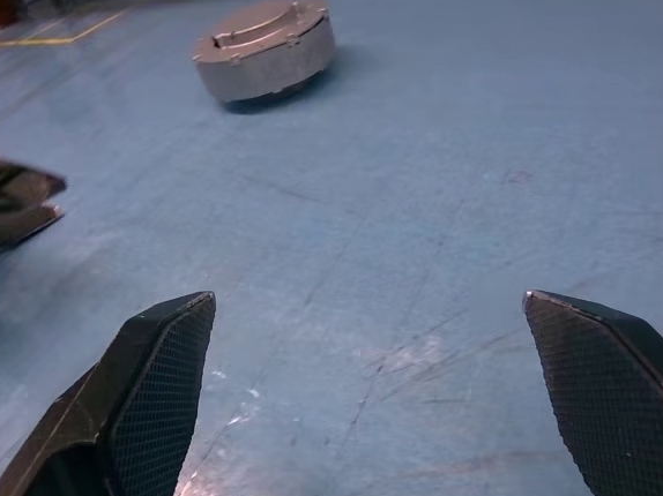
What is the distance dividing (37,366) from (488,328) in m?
0.179

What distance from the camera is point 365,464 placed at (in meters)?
0.124

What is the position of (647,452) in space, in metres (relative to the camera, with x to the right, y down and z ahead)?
(0.045, 0.029, 0.065)

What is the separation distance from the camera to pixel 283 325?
0.546 feet

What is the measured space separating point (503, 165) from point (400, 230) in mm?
56

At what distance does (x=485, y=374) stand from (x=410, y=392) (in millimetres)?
23

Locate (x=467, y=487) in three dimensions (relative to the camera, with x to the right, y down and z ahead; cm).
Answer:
(3.4, 6.0, 11.3)

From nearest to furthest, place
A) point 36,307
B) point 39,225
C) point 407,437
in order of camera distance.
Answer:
1. point 407,437
2. point 36,307
3. point 39,225

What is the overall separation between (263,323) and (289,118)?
0.532ft

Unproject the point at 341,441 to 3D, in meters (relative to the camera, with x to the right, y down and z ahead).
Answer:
(0.003, 0.056, 0.130)

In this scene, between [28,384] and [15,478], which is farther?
[28,384]

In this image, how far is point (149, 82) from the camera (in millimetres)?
408

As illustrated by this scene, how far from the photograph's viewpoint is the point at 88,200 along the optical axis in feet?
0.924

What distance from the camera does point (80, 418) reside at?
59 millimetres

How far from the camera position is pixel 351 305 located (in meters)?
0.165

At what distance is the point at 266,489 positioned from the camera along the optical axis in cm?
12.6

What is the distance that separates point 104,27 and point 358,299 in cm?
64.4

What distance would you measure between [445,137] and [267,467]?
6.71 inches

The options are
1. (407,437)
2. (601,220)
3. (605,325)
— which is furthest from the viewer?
(601,220)

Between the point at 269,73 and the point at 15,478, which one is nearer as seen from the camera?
the point at 15,478

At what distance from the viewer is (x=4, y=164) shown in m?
0.213

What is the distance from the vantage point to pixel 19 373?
0.603ft

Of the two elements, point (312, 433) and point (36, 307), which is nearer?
point (312, 433)
